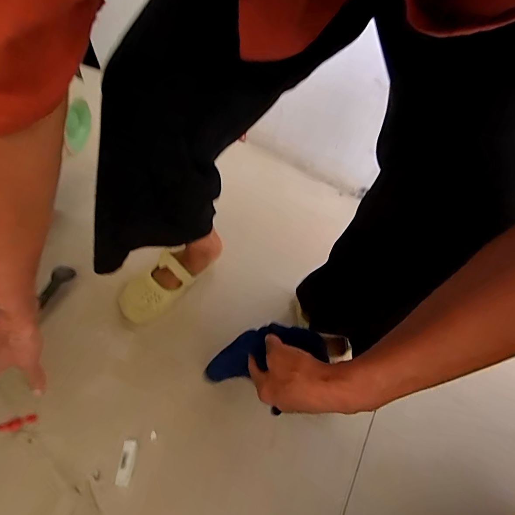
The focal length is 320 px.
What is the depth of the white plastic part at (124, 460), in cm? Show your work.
Edges: (132, 439), (120, 487)
True size ~ 7.2 cm
Size in the image = sqrt((132 - 120)**2 + (487 - 439)**2) = 49 px
Distance = focal length * true size / size in the image = 320 * 7.2 / 49 = 47.0 cm
